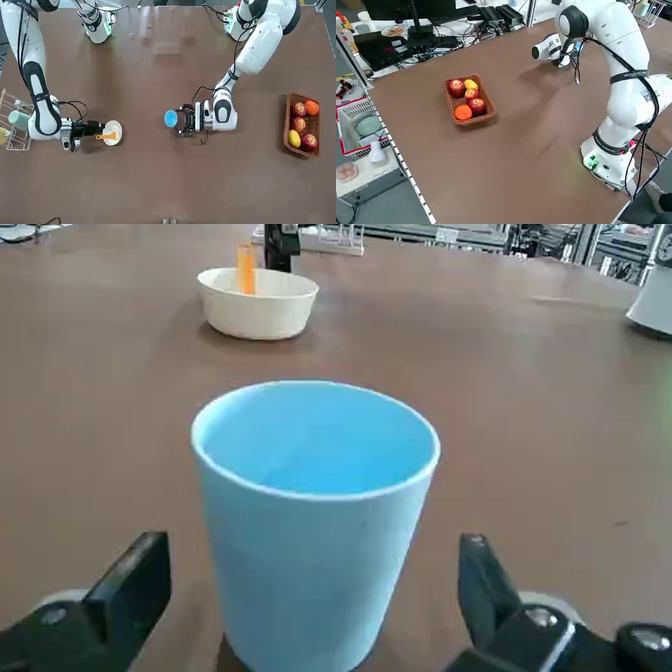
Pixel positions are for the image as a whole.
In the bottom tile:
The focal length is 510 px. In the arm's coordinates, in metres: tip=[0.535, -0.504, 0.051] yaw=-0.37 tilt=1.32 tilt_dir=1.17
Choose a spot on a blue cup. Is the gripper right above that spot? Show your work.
Blue cup: at (316, 541)
Spot straight below the gripper: (303, 665)
Offset right in the image ≈ -0.001 m
Offset up in the image ≈ -0.017 m, ignoring height (the point only appears above the landing spot because of the viewpoint)
Image right, in the arm's axes = (cos(yaw), sin(yaw)) = (cos(-0.37), sin(-0.37)) = (0.932, -0.362)
Image up, in the arm's axes = (-sin(yaw), cos(yaw)) = (0.362, 0.932)
Move = offset right × image right + offset up × image up = -0.001 × (0.932, -0.362) + (-0.017) × (0.362, 0.932) = (-0.007, -0.015) m
New position = tip + move = (0.535, -0.504) + (-0.007, -0.015) = (0.528, -0.519) m
Length of the move = √((-0.007)² + (-0.015)²) = 0.017 m
Lined up (within 0.02 m)? 0.017 < 0.02, so yes
